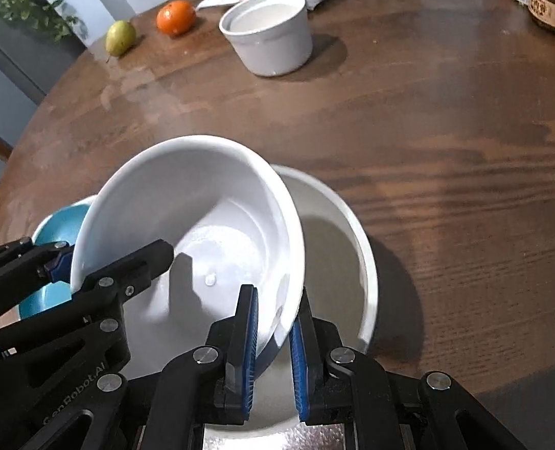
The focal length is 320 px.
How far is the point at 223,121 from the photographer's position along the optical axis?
28.1cm

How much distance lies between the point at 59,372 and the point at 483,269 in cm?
21.4

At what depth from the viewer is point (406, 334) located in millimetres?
164

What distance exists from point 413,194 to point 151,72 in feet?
1.24

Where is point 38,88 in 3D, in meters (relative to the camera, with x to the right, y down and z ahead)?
(-1.001, -0.565, 0.948)

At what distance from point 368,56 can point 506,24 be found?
19.0 cm

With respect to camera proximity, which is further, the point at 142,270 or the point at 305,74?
the point at 305,74

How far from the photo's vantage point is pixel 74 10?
955mm

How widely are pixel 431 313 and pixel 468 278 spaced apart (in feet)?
0.10

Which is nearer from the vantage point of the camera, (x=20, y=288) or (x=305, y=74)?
(x=20, y=288)

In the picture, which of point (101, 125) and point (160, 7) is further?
point (160, 7)

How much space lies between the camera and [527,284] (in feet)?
0.49

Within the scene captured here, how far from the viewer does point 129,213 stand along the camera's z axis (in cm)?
15.2

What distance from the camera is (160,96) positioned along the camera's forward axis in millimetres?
337

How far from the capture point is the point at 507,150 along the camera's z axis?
0.608ft

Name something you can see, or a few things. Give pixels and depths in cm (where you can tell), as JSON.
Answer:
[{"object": "round wooden bench", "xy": [453, 151], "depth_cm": 20.0}, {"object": "wider white dish", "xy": [356, 253]}]

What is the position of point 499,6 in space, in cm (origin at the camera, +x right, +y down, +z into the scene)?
(28.1, -26.9, 24.8)

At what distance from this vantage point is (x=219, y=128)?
278 millimetres
